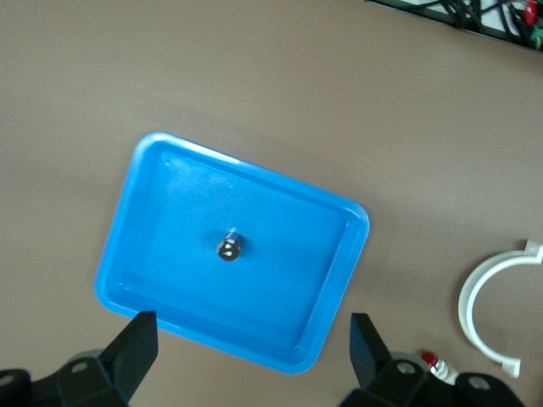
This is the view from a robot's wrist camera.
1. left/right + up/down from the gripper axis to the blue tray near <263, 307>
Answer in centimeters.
The gripper should go 0.6 cm left and 11.6 cm down.
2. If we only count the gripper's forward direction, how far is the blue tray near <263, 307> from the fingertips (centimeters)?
31.7 cm ahead.
